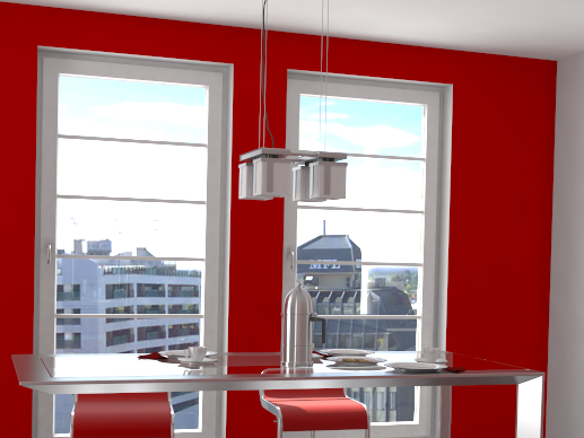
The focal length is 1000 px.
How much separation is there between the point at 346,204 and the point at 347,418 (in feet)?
5.92

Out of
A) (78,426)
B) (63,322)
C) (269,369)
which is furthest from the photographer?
(63,322)

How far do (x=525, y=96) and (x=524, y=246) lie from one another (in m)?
0.89

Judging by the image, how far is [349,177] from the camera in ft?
18.9

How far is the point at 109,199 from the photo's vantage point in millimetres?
5359

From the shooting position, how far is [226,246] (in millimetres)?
5490

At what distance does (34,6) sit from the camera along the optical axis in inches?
204

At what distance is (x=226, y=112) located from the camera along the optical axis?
5568mm

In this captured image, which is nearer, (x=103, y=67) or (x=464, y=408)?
(x=103, y=67)

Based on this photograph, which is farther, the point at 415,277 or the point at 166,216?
the point at 415,277

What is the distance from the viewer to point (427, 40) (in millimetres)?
5617

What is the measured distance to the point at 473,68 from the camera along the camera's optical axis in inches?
231

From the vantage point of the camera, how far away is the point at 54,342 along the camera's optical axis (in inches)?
207

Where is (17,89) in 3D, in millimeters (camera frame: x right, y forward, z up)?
(-1361, 5133, 637)

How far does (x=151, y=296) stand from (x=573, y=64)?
9.11ft

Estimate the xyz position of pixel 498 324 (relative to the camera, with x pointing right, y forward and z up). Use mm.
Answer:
(1230, 5875, -627)

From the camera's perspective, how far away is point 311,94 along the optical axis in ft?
18.7

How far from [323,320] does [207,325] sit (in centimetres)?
212

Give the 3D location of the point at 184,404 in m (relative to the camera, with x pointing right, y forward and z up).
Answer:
(-0.58, 5.44, -1.01)

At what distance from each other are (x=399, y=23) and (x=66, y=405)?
2643mm

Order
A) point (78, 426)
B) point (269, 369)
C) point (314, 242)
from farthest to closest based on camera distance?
point (314, 242), point (78, 426), point (269, 369)

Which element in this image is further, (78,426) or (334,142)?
(334,142)

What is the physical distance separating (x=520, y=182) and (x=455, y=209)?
1.50 feet
